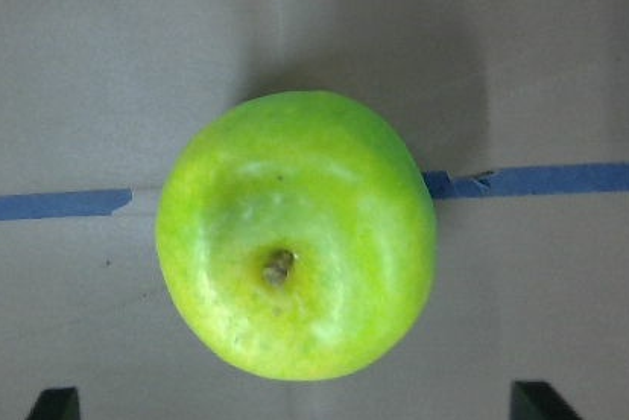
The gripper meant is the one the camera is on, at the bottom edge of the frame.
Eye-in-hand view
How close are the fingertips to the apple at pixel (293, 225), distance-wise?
1.7 in.
